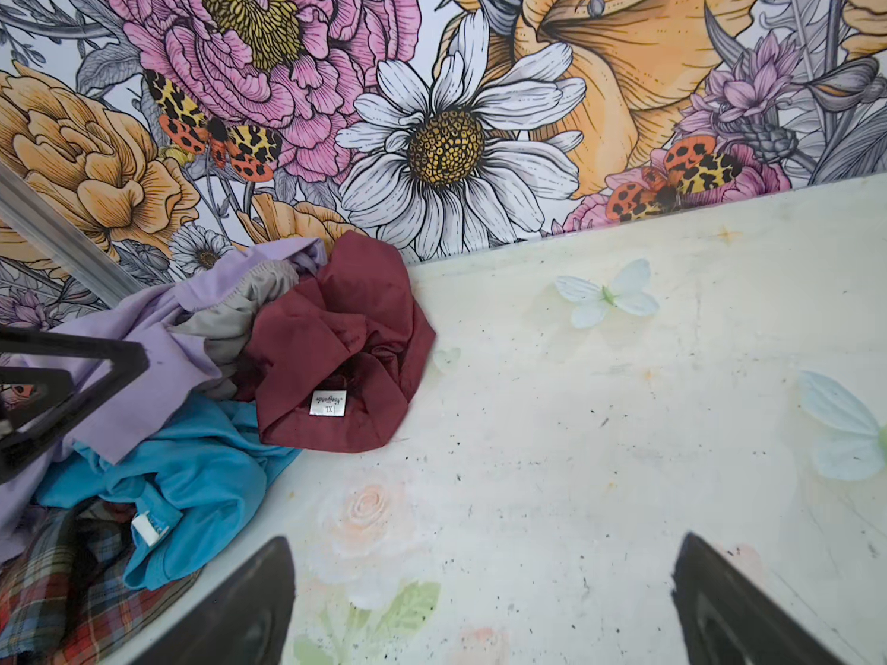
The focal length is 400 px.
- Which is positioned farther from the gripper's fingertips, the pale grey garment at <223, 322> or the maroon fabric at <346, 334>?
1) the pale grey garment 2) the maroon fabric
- 1)
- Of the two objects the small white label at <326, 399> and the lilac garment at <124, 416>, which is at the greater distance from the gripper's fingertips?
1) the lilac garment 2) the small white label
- 1)
